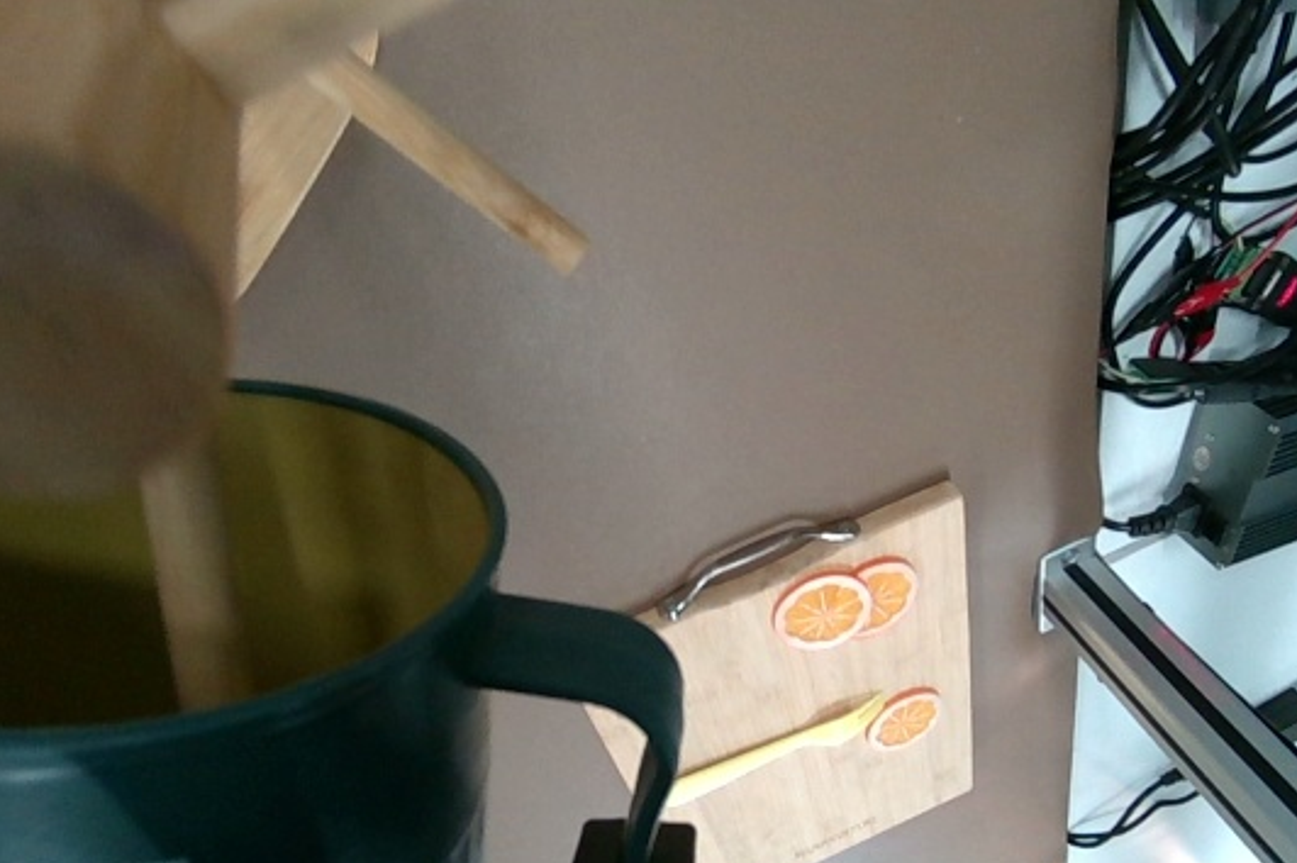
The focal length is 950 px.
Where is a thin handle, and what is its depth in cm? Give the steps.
Location: (781, 542)
Opposite edges: (658, 605), (846, 519)
Size in pixels = sqrt((846 - 658)**2 + (605 - 519)**2) = 207 px
True size ~ 11.3 cm
Distance = focal length * true size / size in pixels = 950 * 11.3 / 207 = 51.9 cm
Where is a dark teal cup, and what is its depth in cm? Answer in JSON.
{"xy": [127, 861], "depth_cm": 9.5}
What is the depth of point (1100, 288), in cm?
48.1
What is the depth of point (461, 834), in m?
0.131
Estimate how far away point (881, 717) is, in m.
0.631
